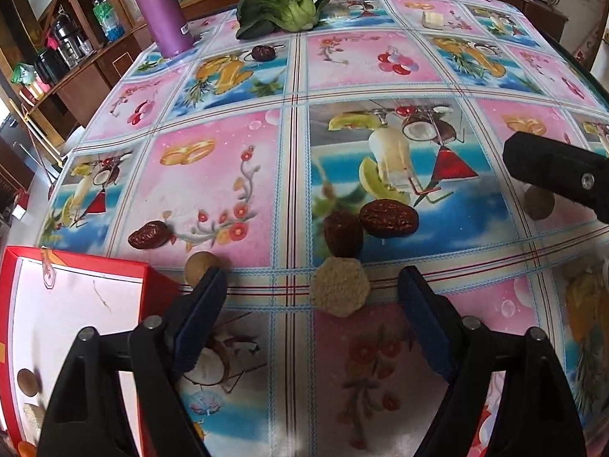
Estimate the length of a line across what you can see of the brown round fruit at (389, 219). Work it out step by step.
Real size ≈ 1.9 cm
Edges: (389, 199), (389, 237)
Size in the image = 237 − 199 = 38 px
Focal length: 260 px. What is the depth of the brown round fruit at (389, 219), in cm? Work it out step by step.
Depth = focal length × real size / size in the image = 260 × 1.9 / 38 = 13.0 cm
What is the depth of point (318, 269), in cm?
11.2
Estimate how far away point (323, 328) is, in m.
0.111
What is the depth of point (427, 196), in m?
0.140
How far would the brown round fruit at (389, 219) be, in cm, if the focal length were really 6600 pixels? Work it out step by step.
Depth = focal length × real size / size in the image = 6600 × 1.9 / 38 = 330.0 cm
